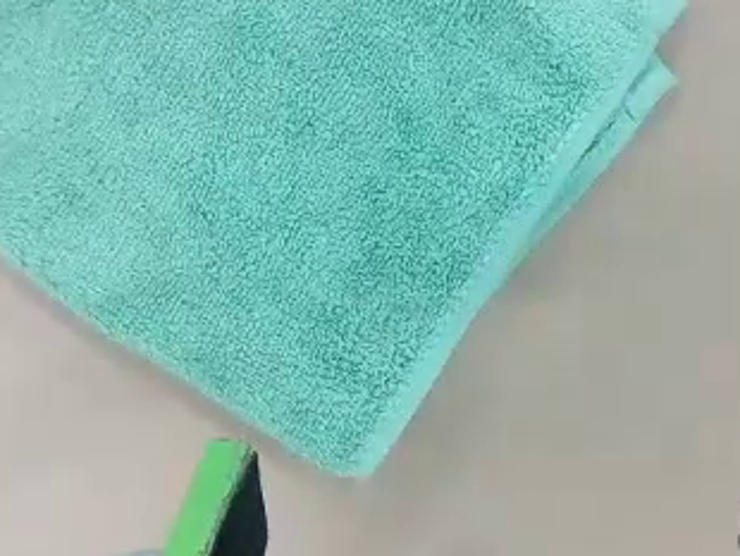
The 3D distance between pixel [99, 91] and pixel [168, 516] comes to 5.2 in.
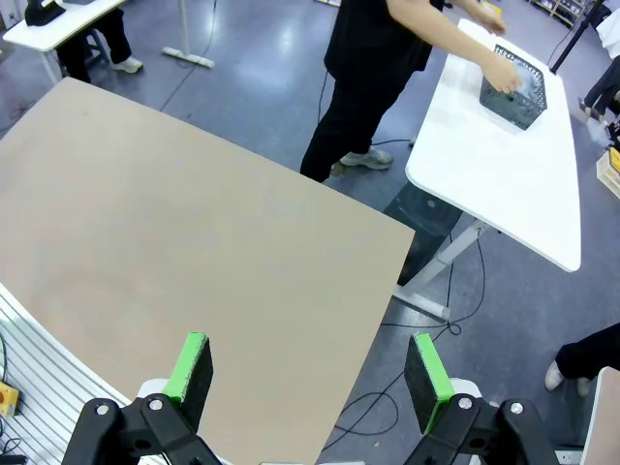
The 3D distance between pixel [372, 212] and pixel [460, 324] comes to 45.6 in.
